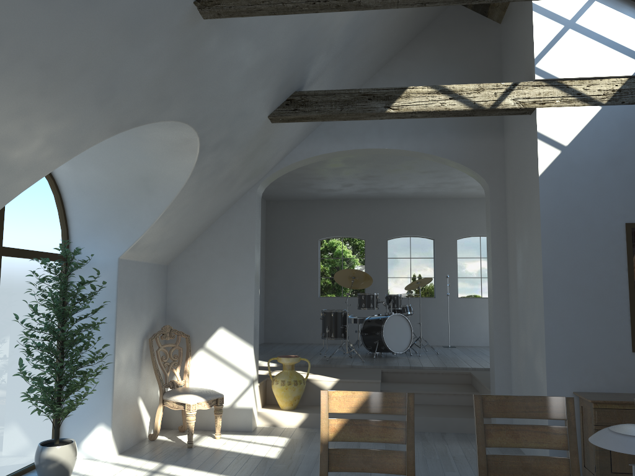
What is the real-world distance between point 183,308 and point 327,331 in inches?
124

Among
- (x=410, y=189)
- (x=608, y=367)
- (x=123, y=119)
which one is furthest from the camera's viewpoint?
(x=410, y=189)

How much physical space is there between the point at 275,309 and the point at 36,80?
29.2 ft

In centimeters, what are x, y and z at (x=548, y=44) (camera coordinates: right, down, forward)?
(200, -167, 476)

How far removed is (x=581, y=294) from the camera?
14.8ft

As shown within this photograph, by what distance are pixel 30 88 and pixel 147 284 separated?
3287 millimetres

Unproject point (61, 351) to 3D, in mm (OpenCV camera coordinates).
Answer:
(-2058, 916, 4425)

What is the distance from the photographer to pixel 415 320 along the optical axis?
35.9ft

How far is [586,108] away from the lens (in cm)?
466

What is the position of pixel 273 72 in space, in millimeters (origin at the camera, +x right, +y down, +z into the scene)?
(-351, -1328, 4420)

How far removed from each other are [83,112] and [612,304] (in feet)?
13.7

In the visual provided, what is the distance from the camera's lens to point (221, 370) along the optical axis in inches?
240

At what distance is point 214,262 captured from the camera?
6.23 metres

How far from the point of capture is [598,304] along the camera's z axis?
4.49m

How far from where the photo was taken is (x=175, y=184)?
4892mm

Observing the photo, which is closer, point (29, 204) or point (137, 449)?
point (29, 204)

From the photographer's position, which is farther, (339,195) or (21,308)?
(339,195)

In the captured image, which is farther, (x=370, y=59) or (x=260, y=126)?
(x=370, y=59)

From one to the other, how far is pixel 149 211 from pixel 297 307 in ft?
21.4

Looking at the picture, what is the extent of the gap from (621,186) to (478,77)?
7.09 ft

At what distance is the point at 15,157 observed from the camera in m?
3.01

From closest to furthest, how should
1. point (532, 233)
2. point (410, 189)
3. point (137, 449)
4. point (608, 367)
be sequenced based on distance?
point (608, 367), point (532, 233), point (137, 449), point (410, 189)

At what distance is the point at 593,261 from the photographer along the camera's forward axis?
4.53 metres
